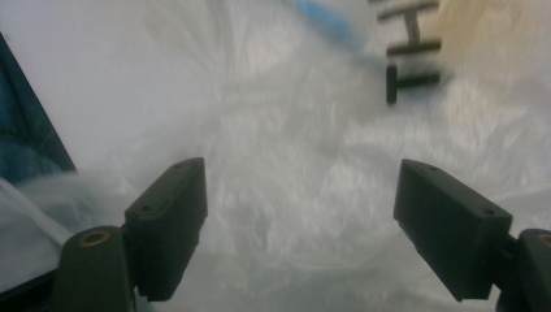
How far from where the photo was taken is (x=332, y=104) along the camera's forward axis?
0.16 m

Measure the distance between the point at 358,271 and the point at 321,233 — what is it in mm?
22

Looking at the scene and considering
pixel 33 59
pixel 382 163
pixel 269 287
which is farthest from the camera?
pixel 33 59

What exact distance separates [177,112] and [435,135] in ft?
0.46

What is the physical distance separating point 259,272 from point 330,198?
0.155 feet

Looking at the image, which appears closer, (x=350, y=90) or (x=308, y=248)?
(x=308, y=248)

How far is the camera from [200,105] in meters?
0.16

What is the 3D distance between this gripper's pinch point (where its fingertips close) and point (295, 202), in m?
0.03

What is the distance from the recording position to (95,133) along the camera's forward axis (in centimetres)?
15.1

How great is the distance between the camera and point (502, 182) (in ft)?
0.46

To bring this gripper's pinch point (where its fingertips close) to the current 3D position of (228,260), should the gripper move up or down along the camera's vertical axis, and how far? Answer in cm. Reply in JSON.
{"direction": "down", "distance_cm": 4.0}

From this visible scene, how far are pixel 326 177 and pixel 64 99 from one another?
0.15 meters

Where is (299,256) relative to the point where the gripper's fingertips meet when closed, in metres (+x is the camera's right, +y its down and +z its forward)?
(0.002, 0.038, 0.014)

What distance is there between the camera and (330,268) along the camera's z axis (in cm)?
12.4

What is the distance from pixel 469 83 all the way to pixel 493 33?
4.0 centimetres

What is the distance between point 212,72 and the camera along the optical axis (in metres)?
0.17

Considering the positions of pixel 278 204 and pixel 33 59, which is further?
pixel 33 59

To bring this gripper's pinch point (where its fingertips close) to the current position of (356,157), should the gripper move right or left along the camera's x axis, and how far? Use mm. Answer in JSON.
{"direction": "right", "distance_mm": 33}

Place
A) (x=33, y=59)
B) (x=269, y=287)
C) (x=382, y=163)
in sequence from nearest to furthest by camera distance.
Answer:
1. (x=269, y=287)
2. (x=382, y=163)
3. (x=33, y=59)

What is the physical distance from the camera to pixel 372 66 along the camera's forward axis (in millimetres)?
170

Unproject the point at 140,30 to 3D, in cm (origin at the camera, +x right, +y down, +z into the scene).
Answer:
(-8.8, -8.2, 18.3)

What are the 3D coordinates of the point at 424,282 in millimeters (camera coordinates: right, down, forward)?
(63, 54, 119)

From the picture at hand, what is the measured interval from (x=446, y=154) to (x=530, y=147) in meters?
0.04

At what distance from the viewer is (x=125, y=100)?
0.525 feet

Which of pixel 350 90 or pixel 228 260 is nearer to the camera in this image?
pixel 228 260

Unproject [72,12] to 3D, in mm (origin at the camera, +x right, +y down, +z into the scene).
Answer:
(-138, -98, 190)

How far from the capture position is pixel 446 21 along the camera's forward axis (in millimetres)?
184
